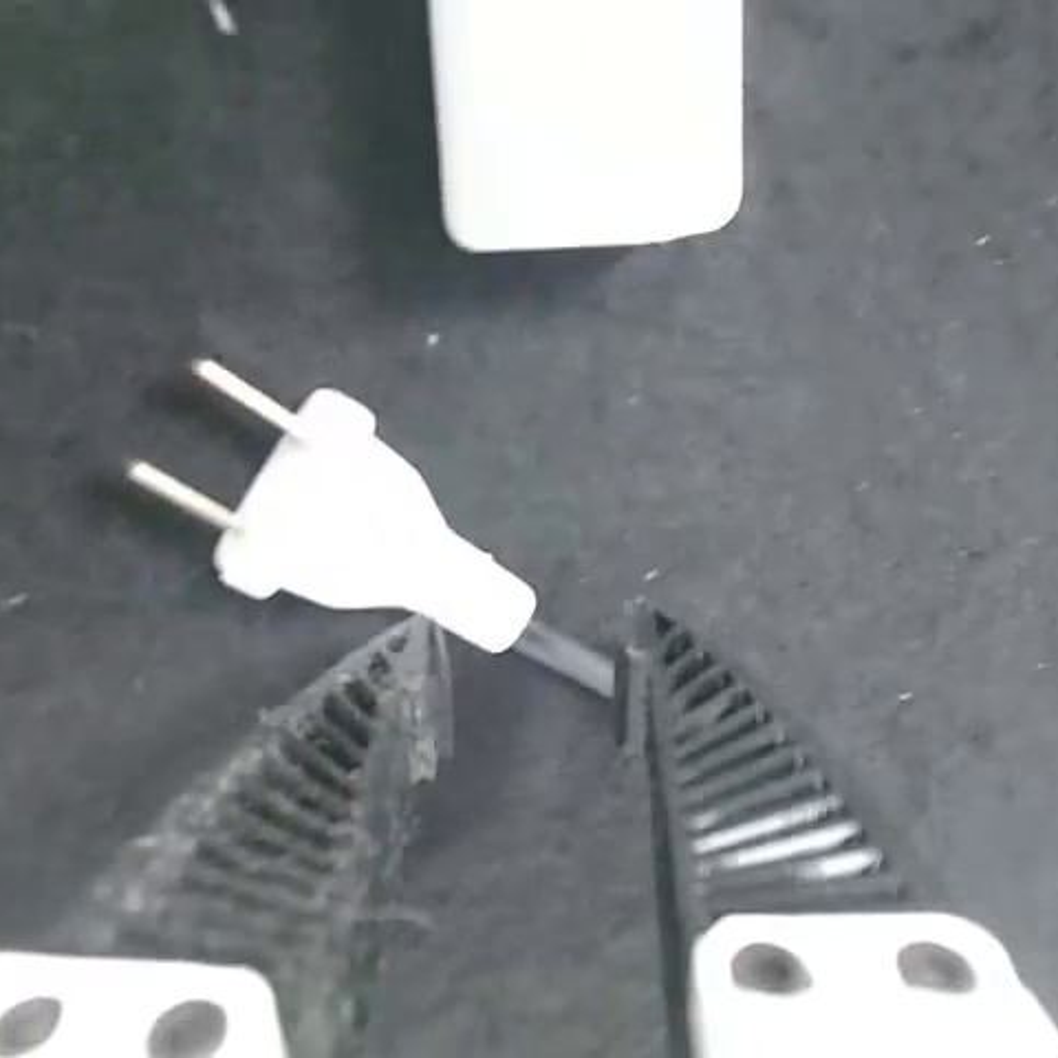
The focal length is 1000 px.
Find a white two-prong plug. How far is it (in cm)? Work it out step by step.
Position in the image: (336, 527)
Endpoints: (253, 596), (404, 458)
Size in the image = sqrt((404 - 253)^2 + (596 - 458)^2) = 205 px
Real size ≈ 2.5 cm
Distance = focal length * real size / size in the image = 1000 * 2.5 / 205 = 12.2 cm
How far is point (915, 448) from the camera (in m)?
0.156
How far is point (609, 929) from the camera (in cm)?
15.6
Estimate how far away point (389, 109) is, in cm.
11.6
